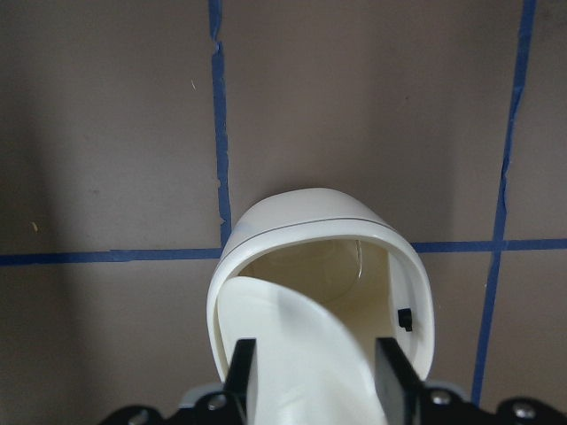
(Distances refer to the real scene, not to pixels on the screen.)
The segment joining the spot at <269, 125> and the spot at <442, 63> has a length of 14.6 centimeters.
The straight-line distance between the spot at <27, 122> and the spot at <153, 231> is 13.0 centimeters.
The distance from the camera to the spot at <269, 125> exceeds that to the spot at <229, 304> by 11.1 centimeters.
